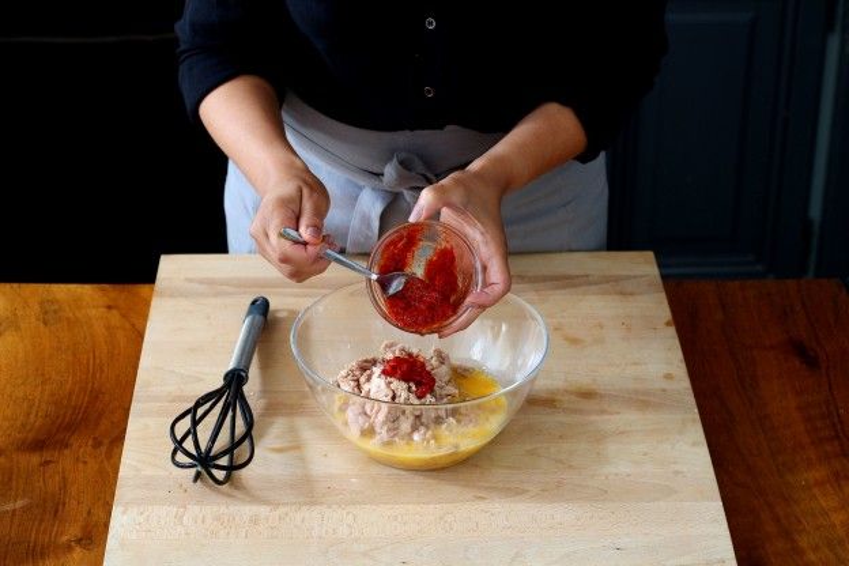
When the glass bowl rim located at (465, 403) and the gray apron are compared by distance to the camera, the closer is the glass bowl rim.
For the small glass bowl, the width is 0.10 m.
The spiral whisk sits 1.53 m from the camera.
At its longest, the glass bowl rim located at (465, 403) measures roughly 0.21 m.
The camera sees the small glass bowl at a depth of 1.57 m.
